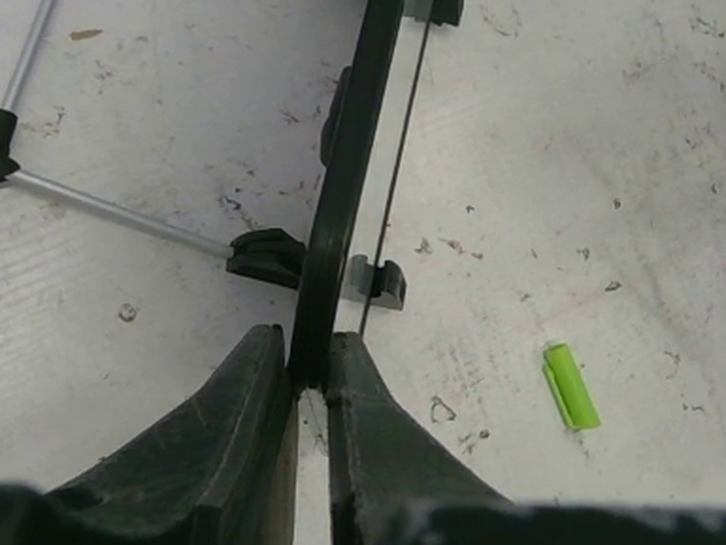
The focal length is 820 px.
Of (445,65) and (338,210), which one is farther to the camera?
(445,65)

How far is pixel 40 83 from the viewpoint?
0.298m

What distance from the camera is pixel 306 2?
0.358 m

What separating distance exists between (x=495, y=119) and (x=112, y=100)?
18.4 cm

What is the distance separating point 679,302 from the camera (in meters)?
0.440

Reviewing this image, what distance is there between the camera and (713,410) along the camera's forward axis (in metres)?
0.440

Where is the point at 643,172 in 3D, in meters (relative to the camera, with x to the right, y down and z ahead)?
(0.151, -0.054, 0.443)

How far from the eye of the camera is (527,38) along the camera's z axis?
1.370 feet

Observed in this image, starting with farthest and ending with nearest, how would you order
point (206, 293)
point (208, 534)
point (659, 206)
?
1. point (659, 206)
2. point (206, 293)
3. point (208, 534)

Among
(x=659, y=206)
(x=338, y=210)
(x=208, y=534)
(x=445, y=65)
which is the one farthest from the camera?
(x=659, y=206)

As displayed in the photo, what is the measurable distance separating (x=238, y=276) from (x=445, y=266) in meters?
0.100

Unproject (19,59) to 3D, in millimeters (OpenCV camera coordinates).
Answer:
(-127, -79, 295)

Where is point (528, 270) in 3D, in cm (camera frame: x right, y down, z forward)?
(7.9, -0.1, 39.5)

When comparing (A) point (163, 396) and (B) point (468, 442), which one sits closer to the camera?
(A) point (163, 396)

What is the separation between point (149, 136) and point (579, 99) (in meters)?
0.230

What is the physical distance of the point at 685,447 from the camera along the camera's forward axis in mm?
426

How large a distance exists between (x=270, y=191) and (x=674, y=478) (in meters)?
0.253

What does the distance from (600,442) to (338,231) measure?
31.9cm

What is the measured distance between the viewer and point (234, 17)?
34.0 cm

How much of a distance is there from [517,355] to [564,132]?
0.120 metres

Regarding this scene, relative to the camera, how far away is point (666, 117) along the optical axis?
1.499 ft

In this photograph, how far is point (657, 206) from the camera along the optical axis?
0.443m

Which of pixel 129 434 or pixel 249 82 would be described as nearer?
pixel 129 434
